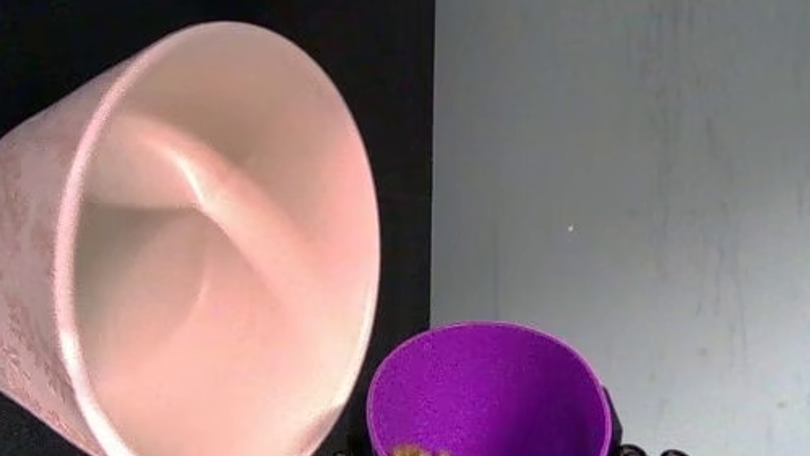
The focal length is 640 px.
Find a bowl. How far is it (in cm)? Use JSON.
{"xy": [193, 258], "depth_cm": 24.4}
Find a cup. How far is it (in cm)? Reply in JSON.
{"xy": [487, 412], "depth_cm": 16.6}
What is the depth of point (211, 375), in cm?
22.4
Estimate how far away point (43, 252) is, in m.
0.132
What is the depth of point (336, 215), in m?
0.241
